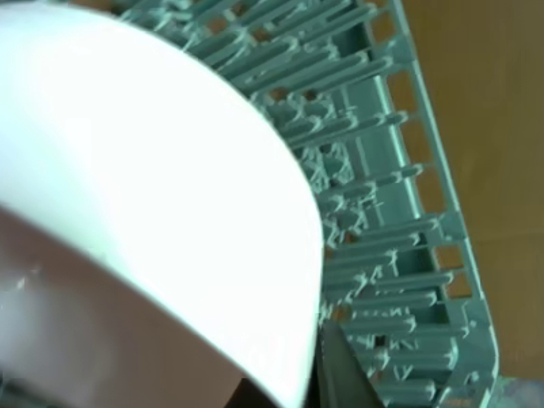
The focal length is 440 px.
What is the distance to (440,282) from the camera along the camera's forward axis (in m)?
0.430

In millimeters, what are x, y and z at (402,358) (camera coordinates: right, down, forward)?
(118, 139, 393)

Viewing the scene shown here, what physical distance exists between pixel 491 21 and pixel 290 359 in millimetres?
598

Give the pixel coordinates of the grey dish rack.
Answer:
[395,122]

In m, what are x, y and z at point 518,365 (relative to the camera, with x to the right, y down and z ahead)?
(0.345, 0.226, 0.597)

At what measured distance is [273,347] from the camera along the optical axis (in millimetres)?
71

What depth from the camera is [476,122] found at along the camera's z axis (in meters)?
0.566

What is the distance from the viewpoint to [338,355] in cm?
7.7

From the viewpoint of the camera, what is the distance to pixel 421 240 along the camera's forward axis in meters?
0.441

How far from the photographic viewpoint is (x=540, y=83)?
20.24 inches

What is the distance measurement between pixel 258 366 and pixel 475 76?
59.2 cm

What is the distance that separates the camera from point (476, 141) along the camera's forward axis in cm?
57.0

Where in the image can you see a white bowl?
(105,175)

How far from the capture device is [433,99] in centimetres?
59.4

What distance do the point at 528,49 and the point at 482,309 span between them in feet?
1.073

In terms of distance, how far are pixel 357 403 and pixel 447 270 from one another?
1.344 feet
